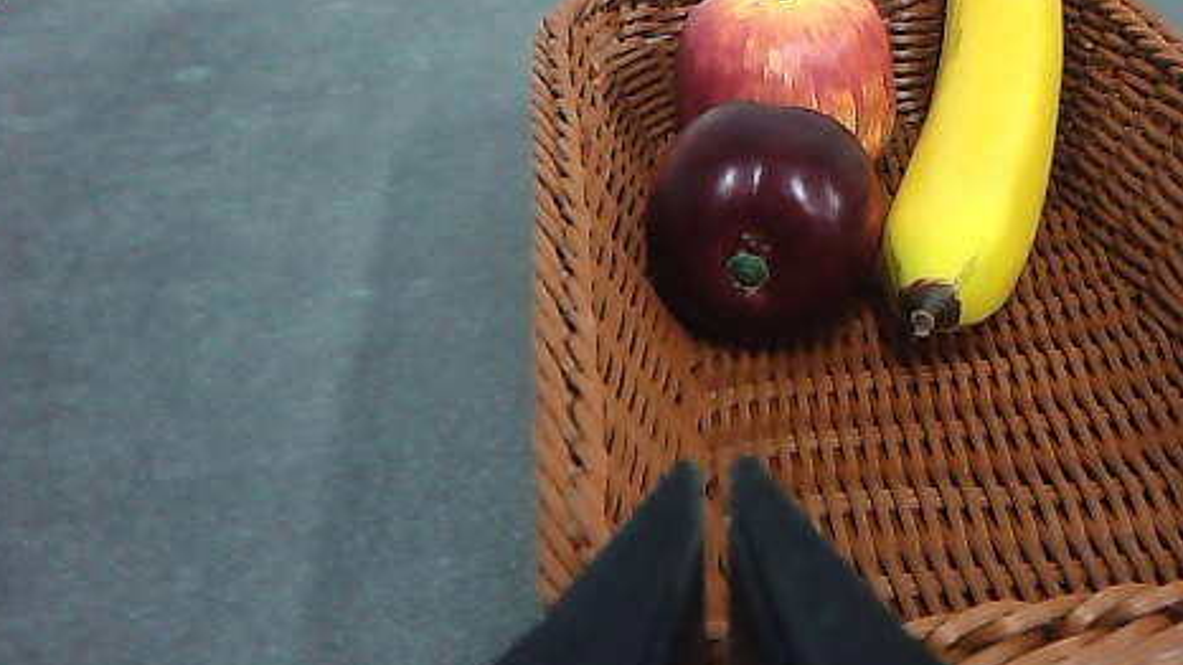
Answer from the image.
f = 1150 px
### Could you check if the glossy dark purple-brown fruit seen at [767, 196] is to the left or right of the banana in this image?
left

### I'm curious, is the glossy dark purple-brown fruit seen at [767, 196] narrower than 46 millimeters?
no

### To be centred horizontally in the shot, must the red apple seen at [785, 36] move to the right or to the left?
left

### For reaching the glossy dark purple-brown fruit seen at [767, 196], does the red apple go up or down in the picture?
down

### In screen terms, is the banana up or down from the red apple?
down

